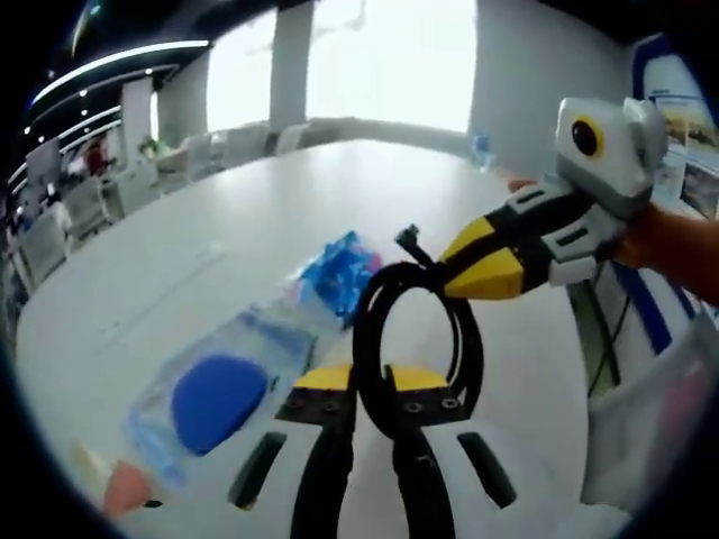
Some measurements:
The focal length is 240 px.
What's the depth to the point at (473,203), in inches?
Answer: The depth is 24.6 in.
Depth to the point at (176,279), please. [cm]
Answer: Maybe 28.2 cm.
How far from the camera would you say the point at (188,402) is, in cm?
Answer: It's about 13.6 cm away.
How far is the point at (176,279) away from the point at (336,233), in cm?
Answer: The distance is about 28.9 cm.
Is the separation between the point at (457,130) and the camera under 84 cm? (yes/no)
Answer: No.
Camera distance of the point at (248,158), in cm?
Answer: Estimated at 195.7 cm.
